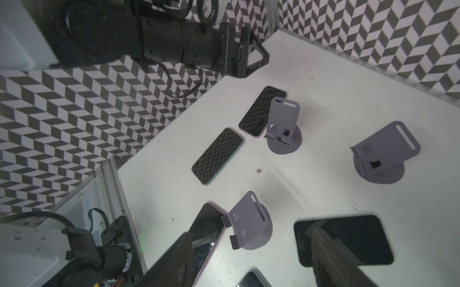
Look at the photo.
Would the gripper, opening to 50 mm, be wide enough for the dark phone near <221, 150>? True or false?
false
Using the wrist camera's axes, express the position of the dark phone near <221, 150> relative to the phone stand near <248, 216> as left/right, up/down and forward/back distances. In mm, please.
left: 63 mm; up: 101 mm; forward: 167 mm
